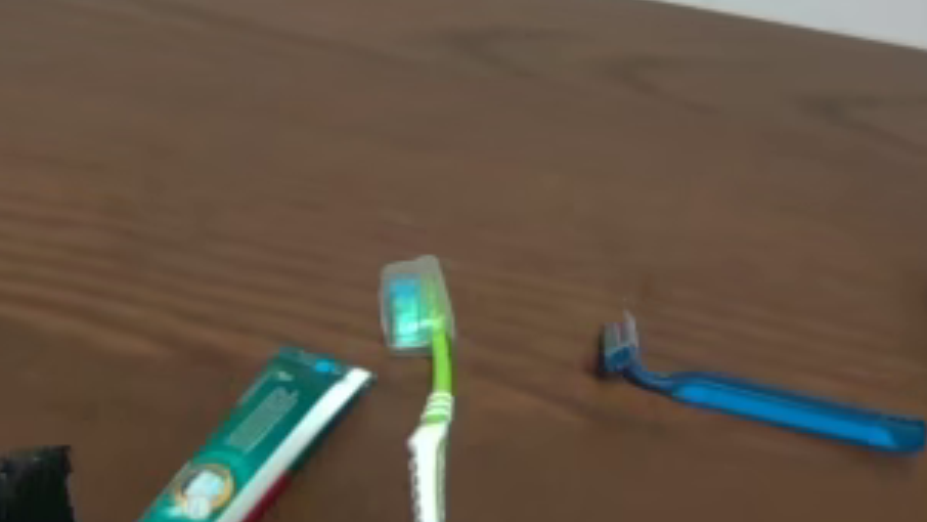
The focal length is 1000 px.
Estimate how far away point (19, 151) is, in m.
0.387
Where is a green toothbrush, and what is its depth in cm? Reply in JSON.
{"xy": [418, 323], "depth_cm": 33.2}
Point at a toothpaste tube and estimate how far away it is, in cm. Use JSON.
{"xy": [201, 517], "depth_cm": 25.0}
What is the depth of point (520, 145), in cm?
45.4
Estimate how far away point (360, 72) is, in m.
0.486
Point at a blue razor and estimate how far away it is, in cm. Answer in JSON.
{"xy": [802, 412], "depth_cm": 33.2}
